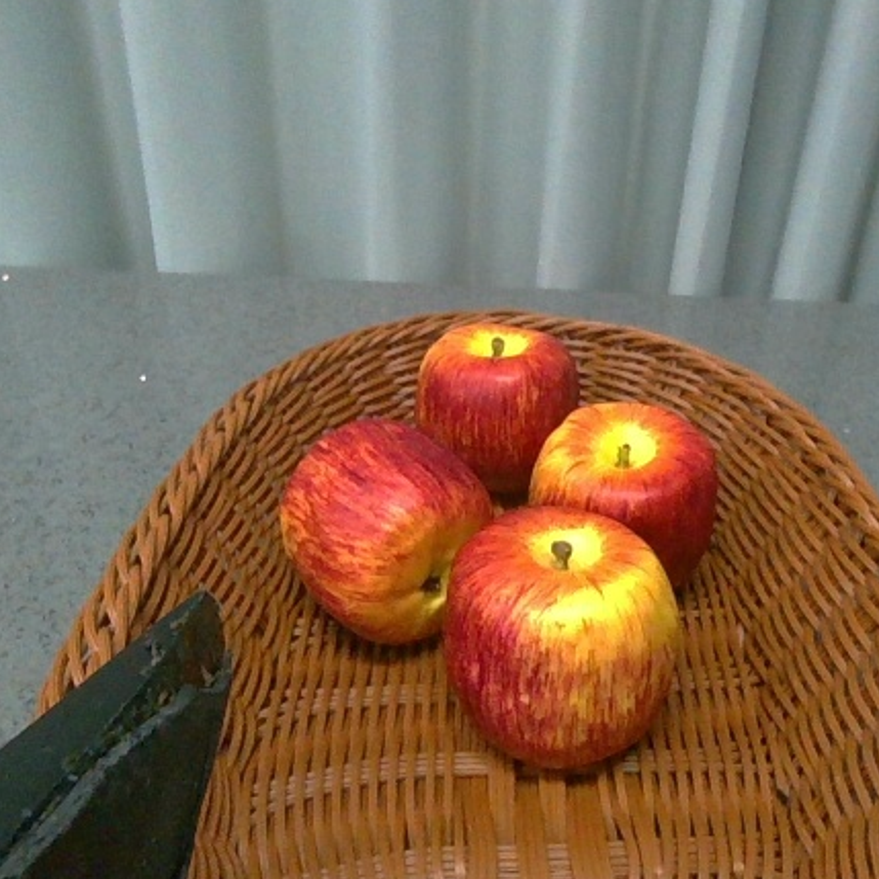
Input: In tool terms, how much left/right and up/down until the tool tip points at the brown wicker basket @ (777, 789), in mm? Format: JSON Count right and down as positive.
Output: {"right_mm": 80, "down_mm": 143}
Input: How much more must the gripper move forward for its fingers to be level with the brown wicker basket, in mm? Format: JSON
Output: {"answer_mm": 78}
